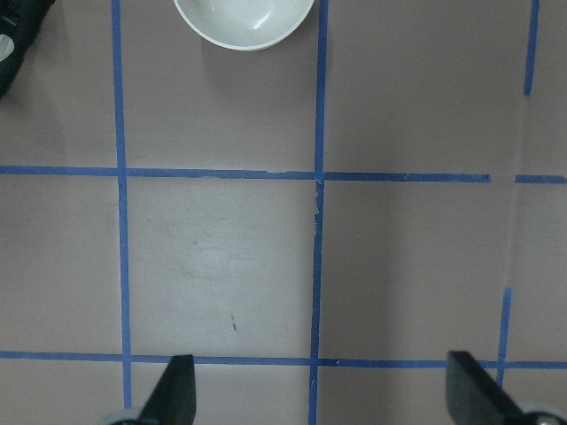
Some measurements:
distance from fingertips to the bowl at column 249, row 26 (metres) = 0.419
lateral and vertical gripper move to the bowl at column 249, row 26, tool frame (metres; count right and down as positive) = -0.057, -0.237
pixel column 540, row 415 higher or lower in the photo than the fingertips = lower
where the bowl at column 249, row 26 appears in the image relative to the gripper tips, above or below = above
